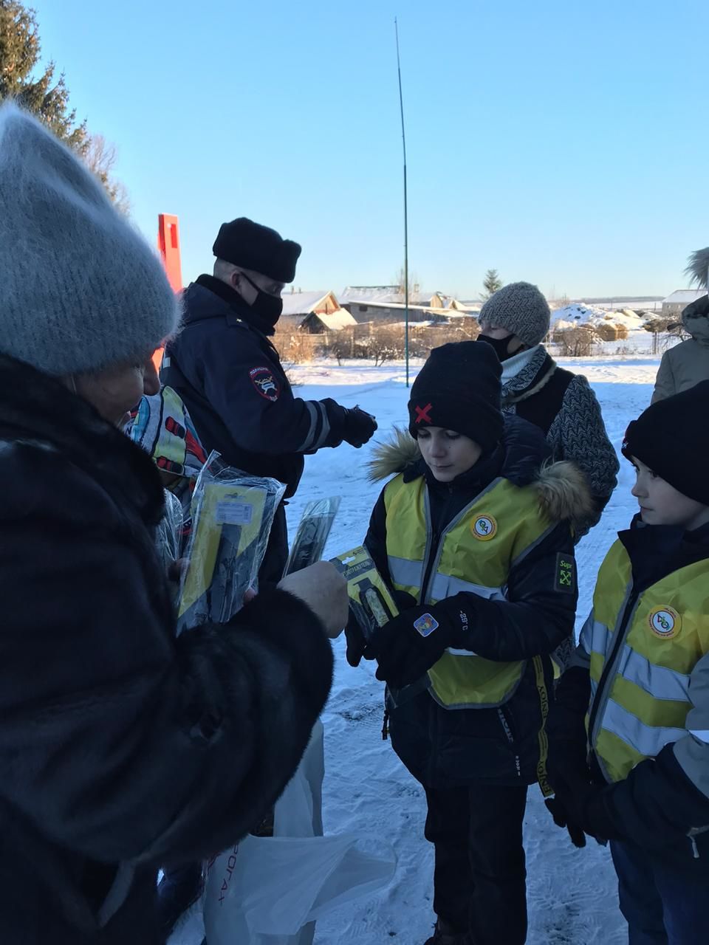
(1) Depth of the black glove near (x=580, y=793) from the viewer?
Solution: 1.684 meters
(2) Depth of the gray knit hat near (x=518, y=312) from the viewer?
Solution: 2.611 meters
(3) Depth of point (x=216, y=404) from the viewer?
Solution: 2.639 meters
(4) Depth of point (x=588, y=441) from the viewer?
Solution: 2.505 meters
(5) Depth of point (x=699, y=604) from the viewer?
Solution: 1.565 meters
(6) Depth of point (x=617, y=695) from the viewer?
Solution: 1.678 meters
